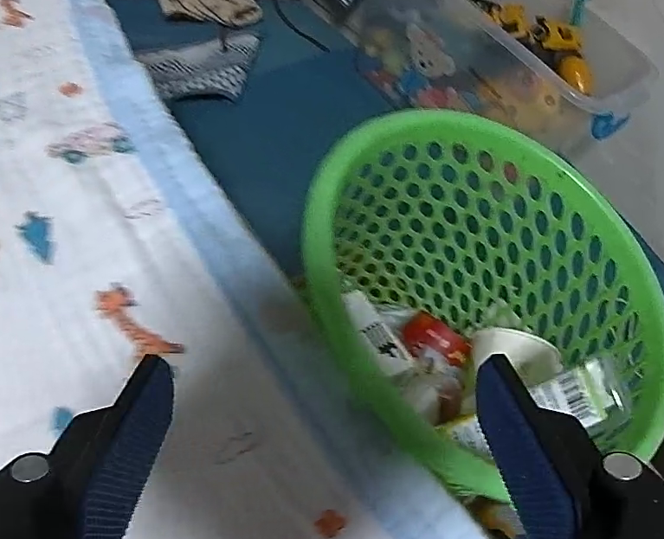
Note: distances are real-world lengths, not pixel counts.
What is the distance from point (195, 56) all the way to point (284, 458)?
72.0 centimetres

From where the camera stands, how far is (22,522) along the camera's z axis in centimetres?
6.1

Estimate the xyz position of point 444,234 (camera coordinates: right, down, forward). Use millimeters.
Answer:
(96, -29, 449)

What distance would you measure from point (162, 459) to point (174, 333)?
5.8cm

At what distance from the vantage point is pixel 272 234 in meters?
0.648

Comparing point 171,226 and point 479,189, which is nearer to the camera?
point 171,226

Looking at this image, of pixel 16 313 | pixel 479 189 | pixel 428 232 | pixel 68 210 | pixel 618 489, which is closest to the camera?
pixel 618 489

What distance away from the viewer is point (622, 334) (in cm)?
35.2

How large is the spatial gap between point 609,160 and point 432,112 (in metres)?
0.683

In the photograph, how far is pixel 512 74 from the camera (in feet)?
2.144

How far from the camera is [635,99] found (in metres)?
0.644

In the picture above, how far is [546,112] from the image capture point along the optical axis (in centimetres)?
65.7

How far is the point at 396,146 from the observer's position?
0.347 meters

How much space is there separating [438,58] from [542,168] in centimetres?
41.3

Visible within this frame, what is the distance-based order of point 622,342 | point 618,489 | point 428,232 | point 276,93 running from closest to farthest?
1. point 618,489
2. point 622,342
3. point 428,232
4. point 276,93

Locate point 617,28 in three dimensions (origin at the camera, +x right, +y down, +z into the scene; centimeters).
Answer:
(48.7, -39.6, 74.0)

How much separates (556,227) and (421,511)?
271 millimetres

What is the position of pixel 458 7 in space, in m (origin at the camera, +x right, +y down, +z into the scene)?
(0.170, -0.344, 0.633)

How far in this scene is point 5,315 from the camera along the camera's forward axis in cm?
20.9

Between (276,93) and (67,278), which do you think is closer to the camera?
(67,278)

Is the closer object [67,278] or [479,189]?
[67,278]

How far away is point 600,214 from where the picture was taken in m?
0.373

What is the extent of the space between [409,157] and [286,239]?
0.307 m
